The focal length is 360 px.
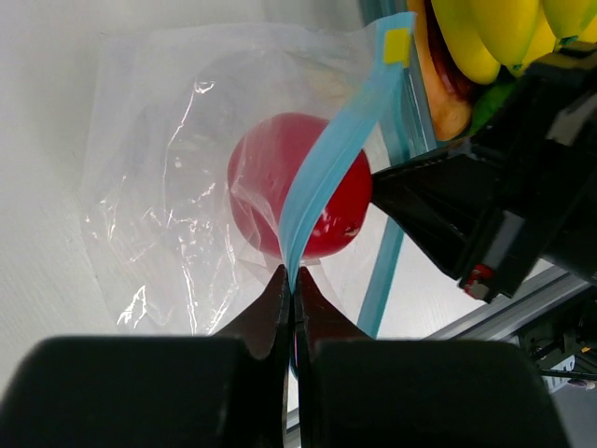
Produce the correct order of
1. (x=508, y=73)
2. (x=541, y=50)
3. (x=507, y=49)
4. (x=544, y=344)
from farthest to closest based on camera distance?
(x=544, y=344), (x=508, y=73), (x=541, y=50), (x=507, y=49)

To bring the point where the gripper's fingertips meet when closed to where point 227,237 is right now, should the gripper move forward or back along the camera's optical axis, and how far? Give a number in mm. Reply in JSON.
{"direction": "forward", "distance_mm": 134}

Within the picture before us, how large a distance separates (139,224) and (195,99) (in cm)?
10.1

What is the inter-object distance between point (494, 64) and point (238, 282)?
258 millimetres

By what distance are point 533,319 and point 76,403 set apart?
0.492 m

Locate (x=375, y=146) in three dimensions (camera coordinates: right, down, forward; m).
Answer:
(0.059, -0.063, 0.282)

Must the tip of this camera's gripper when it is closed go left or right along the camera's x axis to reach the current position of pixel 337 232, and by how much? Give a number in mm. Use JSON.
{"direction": "right", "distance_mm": 20}

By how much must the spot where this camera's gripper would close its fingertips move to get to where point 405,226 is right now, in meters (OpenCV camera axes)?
(0.060, -0.020, 0.050)

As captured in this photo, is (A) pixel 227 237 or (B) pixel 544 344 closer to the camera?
(A) pixel 227 237

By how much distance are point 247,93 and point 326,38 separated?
0.075m

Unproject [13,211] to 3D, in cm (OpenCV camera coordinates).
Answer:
(-19.7, -1.1, 24.7)

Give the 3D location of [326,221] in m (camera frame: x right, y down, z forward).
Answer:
(0.012, -0.003, 0.168)

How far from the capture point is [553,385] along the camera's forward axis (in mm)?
462

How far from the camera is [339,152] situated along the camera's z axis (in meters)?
0.127

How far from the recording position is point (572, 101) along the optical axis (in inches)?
4.37

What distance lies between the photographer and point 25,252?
25.5cm

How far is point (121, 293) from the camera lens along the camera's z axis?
0.917 feet

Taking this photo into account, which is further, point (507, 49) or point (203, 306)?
point (203, 306)

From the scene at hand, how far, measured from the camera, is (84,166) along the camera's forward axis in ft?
0.832

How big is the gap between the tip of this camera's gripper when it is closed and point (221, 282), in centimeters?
16.0

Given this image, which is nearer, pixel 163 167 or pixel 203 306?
pixel 163 167

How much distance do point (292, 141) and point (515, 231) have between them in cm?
10.0

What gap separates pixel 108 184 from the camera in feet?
0.854

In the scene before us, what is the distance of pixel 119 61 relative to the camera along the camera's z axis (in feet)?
0.806

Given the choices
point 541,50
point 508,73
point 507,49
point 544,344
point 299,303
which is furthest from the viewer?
point 544,344

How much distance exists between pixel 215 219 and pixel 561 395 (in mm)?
504

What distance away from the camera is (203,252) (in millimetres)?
285
